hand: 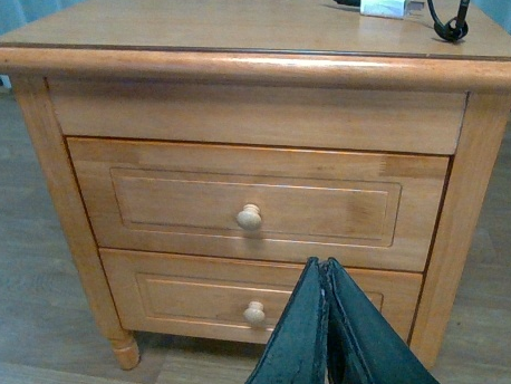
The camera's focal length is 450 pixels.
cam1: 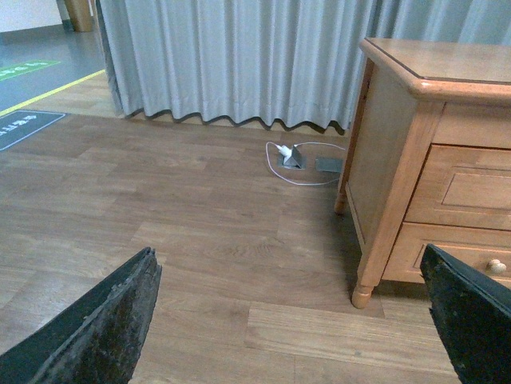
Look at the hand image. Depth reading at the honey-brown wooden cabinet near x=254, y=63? roughly 0.365 meters
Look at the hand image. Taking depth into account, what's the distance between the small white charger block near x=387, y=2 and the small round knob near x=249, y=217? roughly 0.260 meters
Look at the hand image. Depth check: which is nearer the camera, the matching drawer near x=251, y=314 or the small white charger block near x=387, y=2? the small white charger block
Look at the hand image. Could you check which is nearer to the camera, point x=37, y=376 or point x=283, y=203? point x=283, y=203
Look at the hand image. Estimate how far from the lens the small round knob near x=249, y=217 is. roughly 0.451 meters
